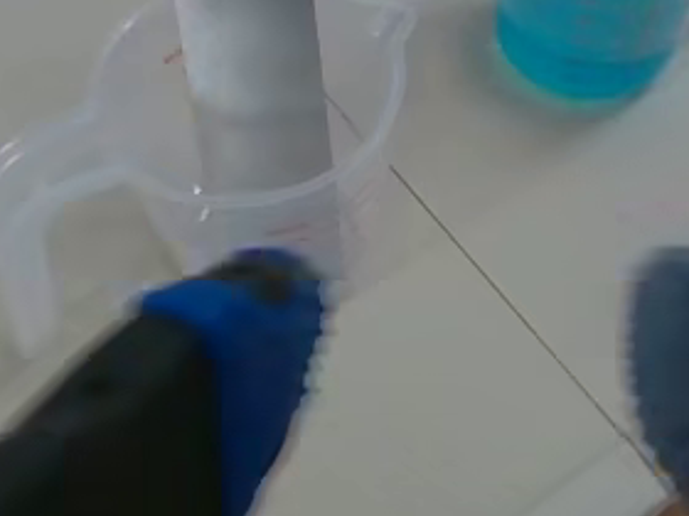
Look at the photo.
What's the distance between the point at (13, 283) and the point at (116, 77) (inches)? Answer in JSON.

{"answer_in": 2.9}

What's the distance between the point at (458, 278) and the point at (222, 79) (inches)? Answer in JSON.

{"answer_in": 4.8}

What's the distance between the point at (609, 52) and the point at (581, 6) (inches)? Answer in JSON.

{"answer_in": 1.1}

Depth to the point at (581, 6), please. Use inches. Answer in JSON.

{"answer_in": 13.6}

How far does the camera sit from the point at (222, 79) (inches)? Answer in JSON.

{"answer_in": 10.8}

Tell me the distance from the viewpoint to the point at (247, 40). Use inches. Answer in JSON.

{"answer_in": 10.6}

